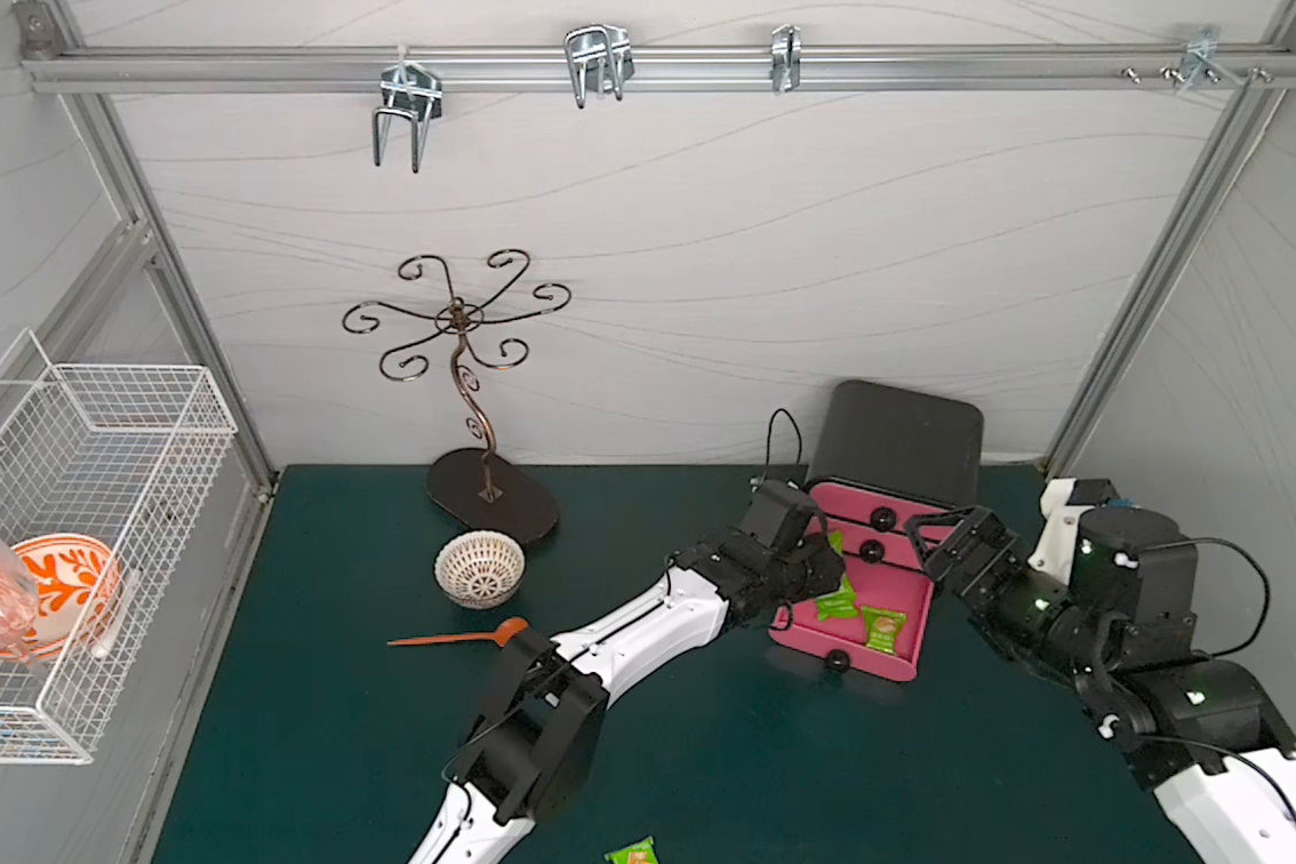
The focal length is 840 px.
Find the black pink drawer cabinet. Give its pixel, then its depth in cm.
(892, 457), 104.3 cm
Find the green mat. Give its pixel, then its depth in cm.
(725, 837), 89.4 cm
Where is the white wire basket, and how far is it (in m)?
(2, 608), 0.561 m
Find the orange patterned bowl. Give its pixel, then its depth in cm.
(76, 581), 68.7 cm
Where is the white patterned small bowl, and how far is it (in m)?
(478, 570), 1.104 m
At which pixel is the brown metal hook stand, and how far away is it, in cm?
(489, 490), 119.1 cm
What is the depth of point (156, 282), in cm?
99.6
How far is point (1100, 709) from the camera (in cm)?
52.2
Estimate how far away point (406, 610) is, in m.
1.090
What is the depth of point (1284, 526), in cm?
84.8
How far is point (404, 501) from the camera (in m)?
1.199
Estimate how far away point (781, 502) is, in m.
0.800
